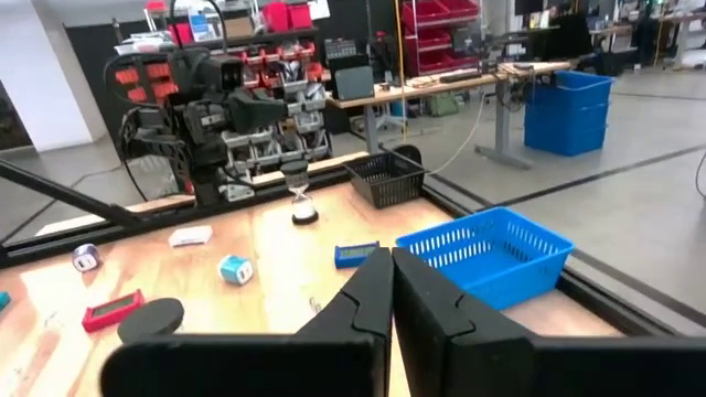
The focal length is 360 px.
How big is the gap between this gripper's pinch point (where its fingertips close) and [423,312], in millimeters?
40

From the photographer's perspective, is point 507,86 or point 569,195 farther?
point 507,86

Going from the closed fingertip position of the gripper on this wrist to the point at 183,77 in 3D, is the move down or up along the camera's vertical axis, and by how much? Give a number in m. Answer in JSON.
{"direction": "up", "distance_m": 0.215}

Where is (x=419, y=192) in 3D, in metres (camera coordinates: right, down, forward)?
(0.116, -0.013, 0.631)

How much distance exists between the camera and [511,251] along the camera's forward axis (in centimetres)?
43.3

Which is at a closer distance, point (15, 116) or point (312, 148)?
point (312, 148)

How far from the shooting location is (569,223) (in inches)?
80.82

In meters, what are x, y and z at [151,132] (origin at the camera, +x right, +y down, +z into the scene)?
(-0.424, -0.140, 0.737)

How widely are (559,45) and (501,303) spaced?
527.3 centimetres

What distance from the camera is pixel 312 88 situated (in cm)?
225.7

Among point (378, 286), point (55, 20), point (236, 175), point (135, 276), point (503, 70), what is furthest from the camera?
point (55, 20)

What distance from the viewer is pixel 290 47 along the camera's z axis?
2195 millimetres

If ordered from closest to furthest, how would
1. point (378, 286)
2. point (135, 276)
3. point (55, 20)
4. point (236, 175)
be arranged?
point (378, 286)
point (135, 276)
point (236, 175)
point (55, 20)

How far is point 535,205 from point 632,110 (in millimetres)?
2690

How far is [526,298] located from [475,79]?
8.262 feet

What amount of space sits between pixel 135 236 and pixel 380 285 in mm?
701

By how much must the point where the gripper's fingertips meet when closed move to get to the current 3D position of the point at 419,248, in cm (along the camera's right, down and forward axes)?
(6.6, 3.9, 30.8)

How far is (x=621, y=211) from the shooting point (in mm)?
2089

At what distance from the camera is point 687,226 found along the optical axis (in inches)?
73.49

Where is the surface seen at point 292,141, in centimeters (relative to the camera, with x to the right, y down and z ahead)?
(-41.2, -38.9, 237.3)

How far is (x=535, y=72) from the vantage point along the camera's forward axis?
2.652 meters

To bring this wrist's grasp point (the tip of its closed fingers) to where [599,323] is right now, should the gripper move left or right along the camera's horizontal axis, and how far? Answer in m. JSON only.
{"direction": "right", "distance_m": 0.221}

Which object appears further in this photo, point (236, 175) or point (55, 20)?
point (55, 20)

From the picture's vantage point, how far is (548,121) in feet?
10.068

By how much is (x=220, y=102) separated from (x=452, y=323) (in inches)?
21.57

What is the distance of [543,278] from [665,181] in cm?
275.2

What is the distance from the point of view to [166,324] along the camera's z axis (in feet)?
0.859
